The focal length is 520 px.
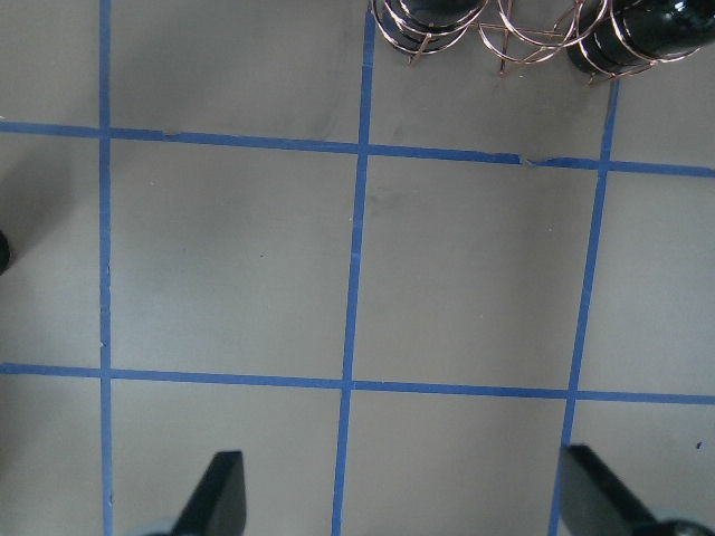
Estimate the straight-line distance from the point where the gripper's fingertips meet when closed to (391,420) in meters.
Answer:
0.40

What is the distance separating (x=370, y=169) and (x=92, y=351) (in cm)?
33.4

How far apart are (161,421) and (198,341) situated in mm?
96

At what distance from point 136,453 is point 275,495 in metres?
0.15

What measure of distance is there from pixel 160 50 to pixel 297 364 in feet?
1.08

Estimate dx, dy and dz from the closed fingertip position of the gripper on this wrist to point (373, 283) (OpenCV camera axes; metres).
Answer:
(-0.001, -0.041, 0.360)

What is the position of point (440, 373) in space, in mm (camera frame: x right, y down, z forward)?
(80, 113, 537)

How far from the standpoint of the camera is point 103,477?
54.3 centimetres

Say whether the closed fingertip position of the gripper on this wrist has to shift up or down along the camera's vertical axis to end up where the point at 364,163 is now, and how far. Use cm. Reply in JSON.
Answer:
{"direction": "up", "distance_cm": 15.8}

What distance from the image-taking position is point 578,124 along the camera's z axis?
1.644 ft

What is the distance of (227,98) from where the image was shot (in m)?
0.49

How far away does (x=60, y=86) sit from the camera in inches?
18.84

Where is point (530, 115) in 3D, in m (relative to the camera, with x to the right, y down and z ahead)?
(0.160, -0.144, 0.498)

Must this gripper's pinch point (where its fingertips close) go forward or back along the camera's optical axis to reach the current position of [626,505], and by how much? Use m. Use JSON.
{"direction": "back", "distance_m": 0.048}

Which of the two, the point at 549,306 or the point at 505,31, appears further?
the point at 549,306

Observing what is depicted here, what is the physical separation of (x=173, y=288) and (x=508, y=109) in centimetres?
37.2

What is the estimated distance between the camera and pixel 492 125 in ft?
1.64

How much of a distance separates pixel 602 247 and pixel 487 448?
24.2 centimetres

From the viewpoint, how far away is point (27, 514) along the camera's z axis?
0.55 metres

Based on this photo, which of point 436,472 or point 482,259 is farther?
point 436,472

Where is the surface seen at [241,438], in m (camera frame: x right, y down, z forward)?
(-0.128, 0.182, 0.541)

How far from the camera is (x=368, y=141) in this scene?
497 millimetres

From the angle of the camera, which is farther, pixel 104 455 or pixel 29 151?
pixel 104 455

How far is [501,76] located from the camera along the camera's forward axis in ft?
1.61

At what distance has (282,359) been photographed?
0.53 metres
